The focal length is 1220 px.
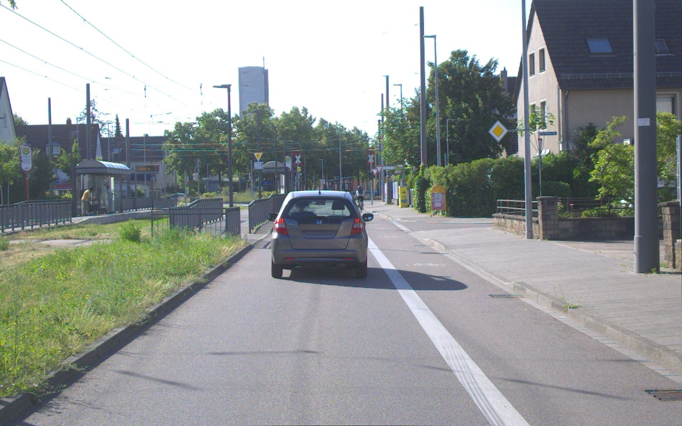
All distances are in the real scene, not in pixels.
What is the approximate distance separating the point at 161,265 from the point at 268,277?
2.13 metres

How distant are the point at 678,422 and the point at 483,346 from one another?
404cm

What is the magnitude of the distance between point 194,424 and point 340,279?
12.3 m

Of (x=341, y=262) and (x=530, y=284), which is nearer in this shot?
(x=530, y=284)

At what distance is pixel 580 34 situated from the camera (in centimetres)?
5920

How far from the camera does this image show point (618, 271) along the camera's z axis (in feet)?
66.8

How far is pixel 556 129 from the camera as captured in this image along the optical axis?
6014cm

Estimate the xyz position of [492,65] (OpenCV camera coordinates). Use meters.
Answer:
(9.46, -8.76, 74.67)

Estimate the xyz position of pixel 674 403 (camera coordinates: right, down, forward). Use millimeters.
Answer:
(2499, 1439, 9050)

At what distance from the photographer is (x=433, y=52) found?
211 ft

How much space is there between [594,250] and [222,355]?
617 inches

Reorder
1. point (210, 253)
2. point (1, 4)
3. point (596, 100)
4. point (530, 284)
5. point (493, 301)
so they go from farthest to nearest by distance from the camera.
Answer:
point (596, 100) > point (210, 253) > point (530, 284) > point (493, 301) > point (1, 4)

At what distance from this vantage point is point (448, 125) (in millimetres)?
71595

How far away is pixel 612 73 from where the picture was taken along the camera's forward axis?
187ft

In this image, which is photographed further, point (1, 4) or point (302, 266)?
point (302, 266)

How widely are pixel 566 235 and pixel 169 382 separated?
883 inches

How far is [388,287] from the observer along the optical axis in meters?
19.3

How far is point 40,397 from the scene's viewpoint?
8674mm

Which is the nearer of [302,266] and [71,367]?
[71,367]

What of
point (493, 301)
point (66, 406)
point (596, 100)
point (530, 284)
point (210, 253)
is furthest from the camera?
point (596, 100)

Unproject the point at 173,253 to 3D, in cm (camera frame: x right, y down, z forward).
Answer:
(-294, 80, 2169)

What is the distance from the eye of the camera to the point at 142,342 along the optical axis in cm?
1220

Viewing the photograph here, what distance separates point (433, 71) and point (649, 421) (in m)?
56.8
